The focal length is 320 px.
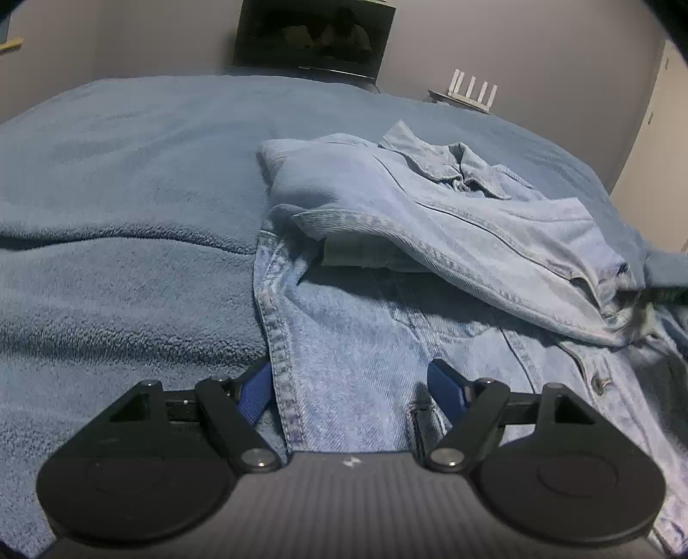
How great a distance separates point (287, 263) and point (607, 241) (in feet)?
2.02

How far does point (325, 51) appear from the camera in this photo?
1366mm

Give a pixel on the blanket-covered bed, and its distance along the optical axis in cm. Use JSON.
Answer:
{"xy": [128, 214], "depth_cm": 17.8}

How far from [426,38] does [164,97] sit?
158.9cm

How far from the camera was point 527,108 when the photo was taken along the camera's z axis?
164.3 cm

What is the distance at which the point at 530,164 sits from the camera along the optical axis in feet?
2.28

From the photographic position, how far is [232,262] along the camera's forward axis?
0.642 ft

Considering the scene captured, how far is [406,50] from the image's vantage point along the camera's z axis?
1.44 meters

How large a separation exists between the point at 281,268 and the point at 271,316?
3.2 centimetres

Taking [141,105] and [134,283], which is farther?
[141,105]

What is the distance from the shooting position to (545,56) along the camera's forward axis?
1384 mm

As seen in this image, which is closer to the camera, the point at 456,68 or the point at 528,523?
the point at 528,523

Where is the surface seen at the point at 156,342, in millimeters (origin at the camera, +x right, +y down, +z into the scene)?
(-94, 26, 134)

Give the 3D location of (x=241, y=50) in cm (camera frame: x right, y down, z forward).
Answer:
(-59.5, -127.8, 131.6)

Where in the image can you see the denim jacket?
[387, 310]

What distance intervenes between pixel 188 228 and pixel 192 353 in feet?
0.31

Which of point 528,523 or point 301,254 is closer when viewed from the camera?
point 528,523

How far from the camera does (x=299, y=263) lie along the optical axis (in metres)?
0.19

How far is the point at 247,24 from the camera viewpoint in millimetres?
1213
